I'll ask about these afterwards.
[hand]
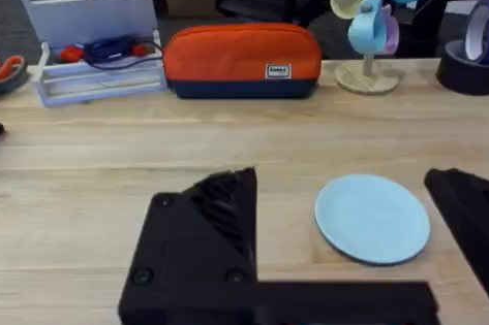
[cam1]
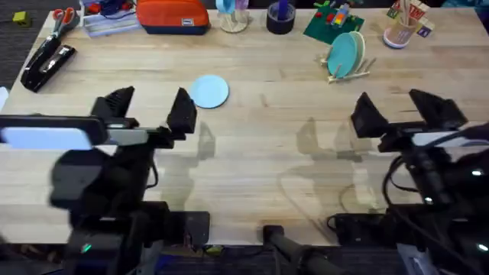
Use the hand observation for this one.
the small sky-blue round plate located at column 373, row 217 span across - 12 cm
